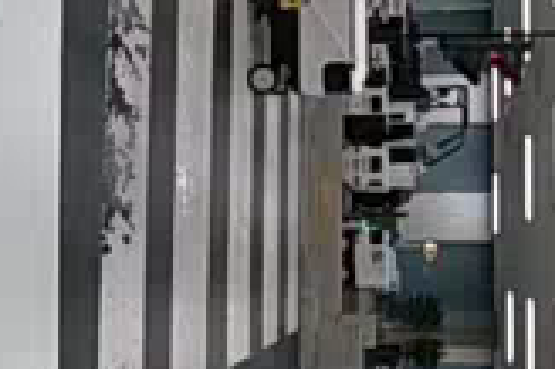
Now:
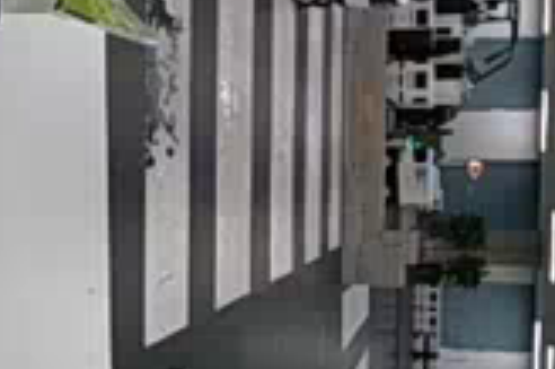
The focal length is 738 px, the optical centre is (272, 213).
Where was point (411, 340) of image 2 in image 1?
out of view
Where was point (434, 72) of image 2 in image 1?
[389, 157]
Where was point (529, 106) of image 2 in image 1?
[481, 189]
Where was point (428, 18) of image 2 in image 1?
[381, 104]
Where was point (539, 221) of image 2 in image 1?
[495, 302]
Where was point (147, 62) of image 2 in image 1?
[104, 151]
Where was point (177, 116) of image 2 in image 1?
[134, 203]
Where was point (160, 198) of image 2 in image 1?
[115, 285]
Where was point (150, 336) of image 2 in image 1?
out of view
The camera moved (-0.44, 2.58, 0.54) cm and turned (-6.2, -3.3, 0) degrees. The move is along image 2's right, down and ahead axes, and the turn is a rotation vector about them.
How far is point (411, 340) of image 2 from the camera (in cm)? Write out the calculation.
Match in image 1: out of view, so can't triangulate
Estimated depth ≈ 1292.1 cm
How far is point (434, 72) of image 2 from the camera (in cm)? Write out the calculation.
Match in image 1: (389, 157)
Lens distortion: small
Corrected for the turn = (389, 157) rotated by (6.2, 3.3, 0) degrees = (435, 75)
Parallax in y = 75 - 72 = 3 px, too small to triangulate
Estimated depth ≈ 944.6 cm
